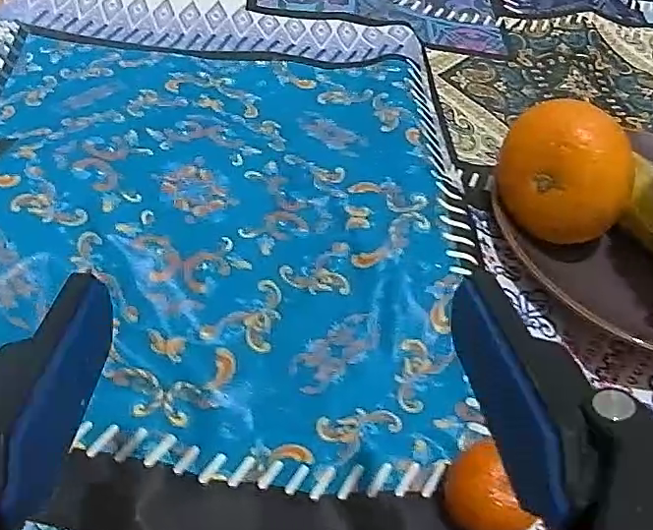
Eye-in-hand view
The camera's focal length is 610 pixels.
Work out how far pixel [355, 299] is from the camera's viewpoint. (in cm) 25.6 centimetres
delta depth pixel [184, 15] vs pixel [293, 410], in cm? 13.5 centimetres
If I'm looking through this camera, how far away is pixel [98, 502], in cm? 18.2 centimetres
